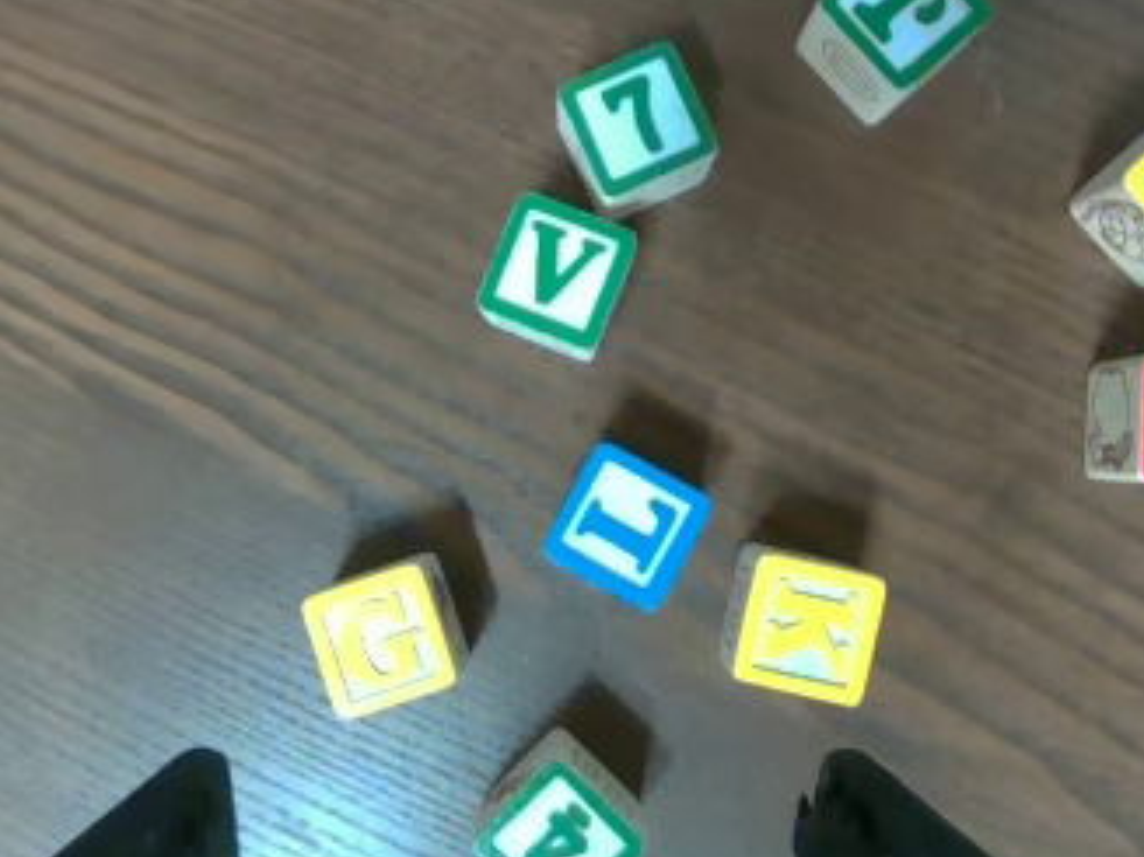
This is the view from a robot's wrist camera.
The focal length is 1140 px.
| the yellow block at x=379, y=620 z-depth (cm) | 26.5 |
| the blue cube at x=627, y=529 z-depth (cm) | 26.2 |
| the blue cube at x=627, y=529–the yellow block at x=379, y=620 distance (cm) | 6.1 |
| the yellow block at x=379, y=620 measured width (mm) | 32 |
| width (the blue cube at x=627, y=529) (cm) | 3.0 |
